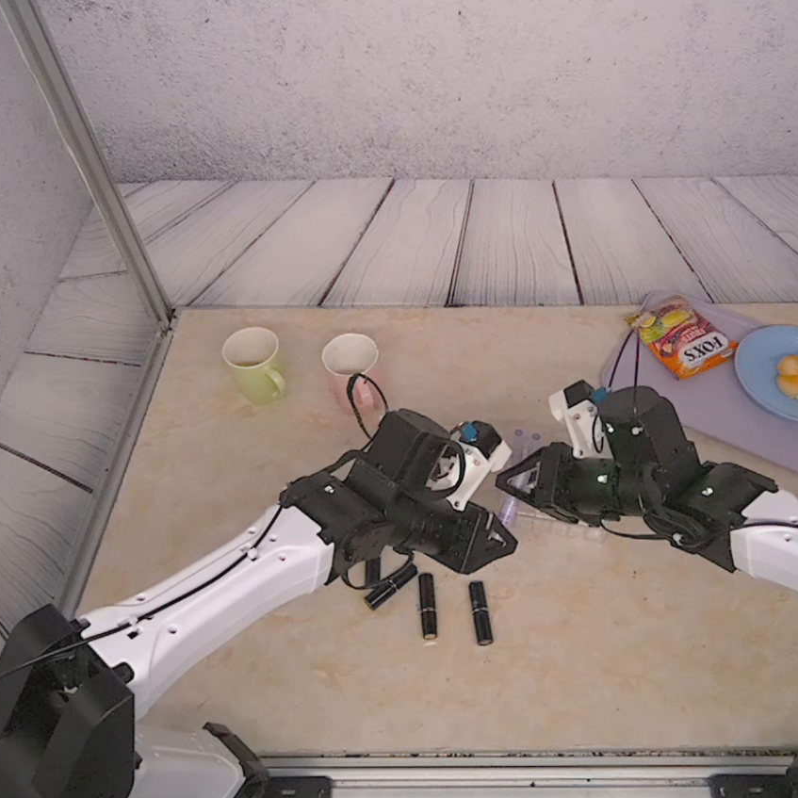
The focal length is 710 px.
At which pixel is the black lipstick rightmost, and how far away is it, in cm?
(480, 609), 88.1 cm
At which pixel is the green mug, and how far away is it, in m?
(247, 351), 1.069 m
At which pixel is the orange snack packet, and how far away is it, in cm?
(678, 335), 114.3 cm
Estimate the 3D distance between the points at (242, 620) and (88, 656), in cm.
10.4
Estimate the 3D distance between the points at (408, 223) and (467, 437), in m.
0.507
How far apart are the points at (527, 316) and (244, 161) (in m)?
0.518
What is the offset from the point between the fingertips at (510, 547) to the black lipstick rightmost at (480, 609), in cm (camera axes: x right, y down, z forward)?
-2.9, 10.2, 10.1
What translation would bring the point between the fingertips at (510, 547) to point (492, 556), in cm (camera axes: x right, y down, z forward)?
-2.1, -0.1, -3.8
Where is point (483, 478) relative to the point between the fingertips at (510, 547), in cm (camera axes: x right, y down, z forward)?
-3.1, -8.5, -5.4
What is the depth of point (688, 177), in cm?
107.6
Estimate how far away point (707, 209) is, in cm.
111.8
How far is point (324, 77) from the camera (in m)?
0.957
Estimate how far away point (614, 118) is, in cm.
100.5
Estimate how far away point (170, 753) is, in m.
0.546
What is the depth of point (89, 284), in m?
1.055
